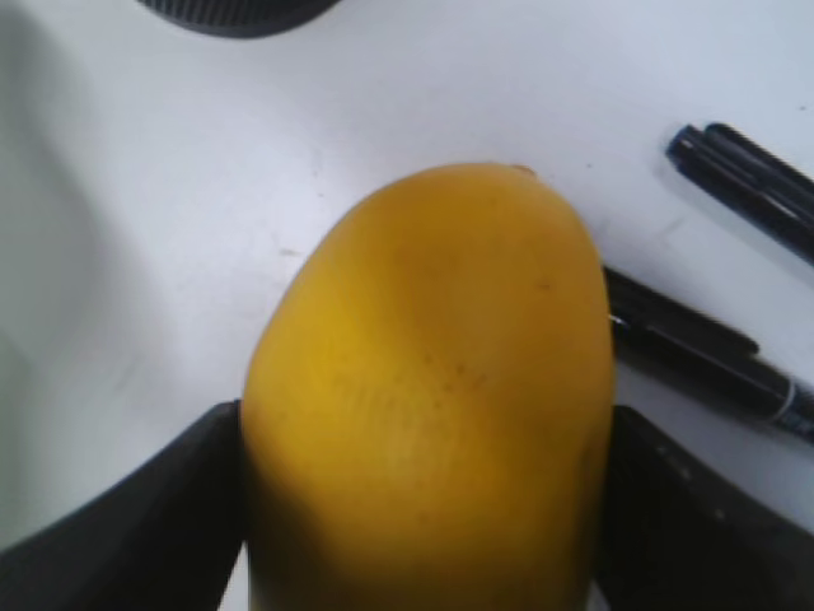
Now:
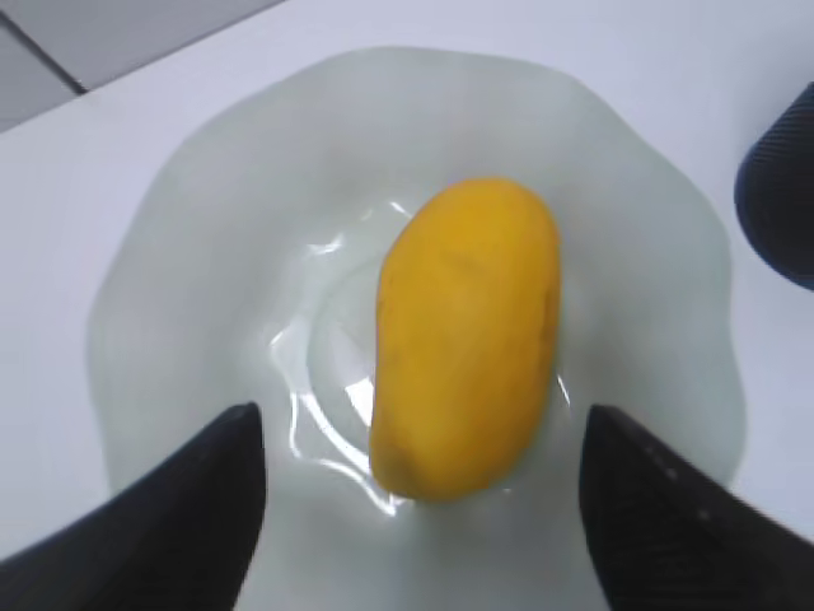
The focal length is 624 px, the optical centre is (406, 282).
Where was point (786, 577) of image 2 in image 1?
on the gripper
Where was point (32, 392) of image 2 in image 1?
out of view
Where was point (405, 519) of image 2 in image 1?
out of view
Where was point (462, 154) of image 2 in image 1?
out of view
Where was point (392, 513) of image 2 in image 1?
out of view
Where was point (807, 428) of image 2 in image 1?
[261, 258]
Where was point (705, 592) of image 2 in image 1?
on the gripper
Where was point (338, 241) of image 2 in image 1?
out of view
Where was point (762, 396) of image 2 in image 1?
[191, 233]
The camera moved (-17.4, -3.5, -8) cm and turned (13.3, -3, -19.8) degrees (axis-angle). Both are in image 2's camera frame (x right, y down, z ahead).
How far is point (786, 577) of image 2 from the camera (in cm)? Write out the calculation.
Match in image 1: it moves with the camera, so can't triangulate
Depth: about 6.6 cm
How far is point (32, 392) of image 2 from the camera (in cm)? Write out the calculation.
Match in image 1: out of view, so can't triangulate
Depth: about 26.3 cm
